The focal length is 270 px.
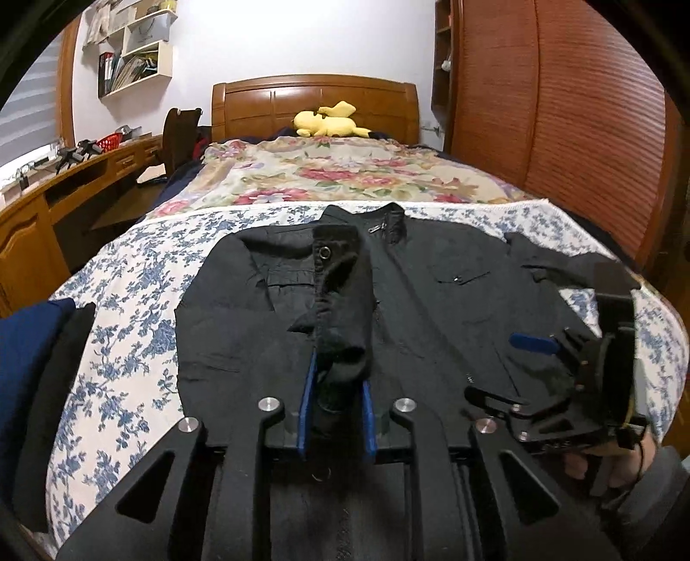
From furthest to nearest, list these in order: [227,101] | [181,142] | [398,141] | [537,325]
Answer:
[398,141] → [227,101] → [181,142] → [537,325]

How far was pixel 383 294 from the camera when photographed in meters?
0.353

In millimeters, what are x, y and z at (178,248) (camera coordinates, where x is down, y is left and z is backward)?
(-80, 312, -445)

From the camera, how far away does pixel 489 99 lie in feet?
3.240

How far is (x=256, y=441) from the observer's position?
5.9 cm

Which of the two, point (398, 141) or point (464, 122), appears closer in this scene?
point (464, 122)

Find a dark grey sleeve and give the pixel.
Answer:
(656, 496)

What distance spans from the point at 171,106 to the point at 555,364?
2265mm

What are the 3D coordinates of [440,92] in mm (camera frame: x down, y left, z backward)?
(-1466, -750, -1475)

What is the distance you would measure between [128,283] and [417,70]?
2190 mm

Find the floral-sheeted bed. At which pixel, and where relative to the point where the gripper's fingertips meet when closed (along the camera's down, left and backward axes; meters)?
[130,276], offset (-0.058, 0.376, -0.240)

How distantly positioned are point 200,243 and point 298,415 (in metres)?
0.483

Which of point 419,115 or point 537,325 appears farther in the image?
point 419,115

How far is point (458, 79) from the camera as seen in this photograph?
3.797 feet

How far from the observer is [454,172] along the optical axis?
0.947 meters

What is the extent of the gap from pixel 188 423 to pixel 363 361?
2.47 inches

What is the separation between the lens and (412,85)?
149.7 cm

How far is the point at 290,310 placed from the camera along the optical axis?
30.7 centimetres

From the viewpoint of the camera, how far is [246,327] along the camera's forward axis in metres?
0.274
